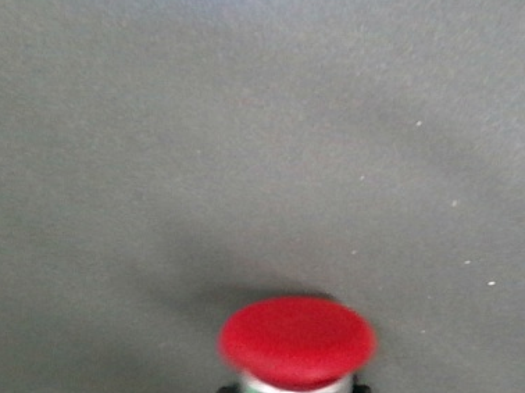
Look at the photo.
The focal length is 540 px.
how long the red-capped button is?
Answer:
I'd guess 3.9 cm.
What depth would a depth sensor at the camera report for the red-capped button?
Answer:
Around 13.2 cm.
